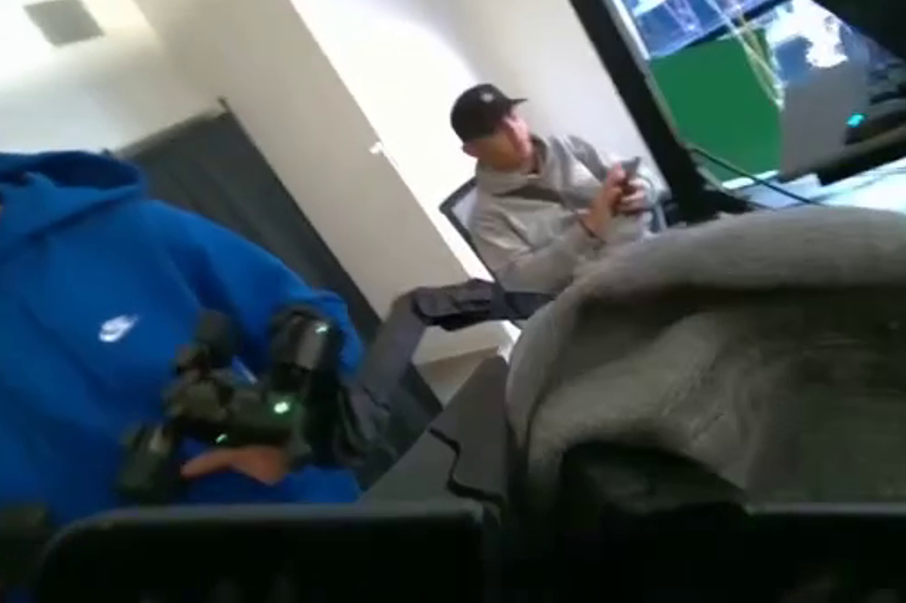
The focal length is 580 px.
<question>Wider than 7.3 centimeters? I mean the hat @ x=481, y=108.</question>
<answer>Yes.</answer>
<question>Depth estimate for the blue sleeve, please. Report lengths in cm.</question>
<answer>Around 74.5 centimeters.</answer>
<question>The hat @ x=481, y=108 to the blue hoodie @ x=29, y=348, how far (cm)?</question>
<answer>Around 130.7 centimeters.</answer>
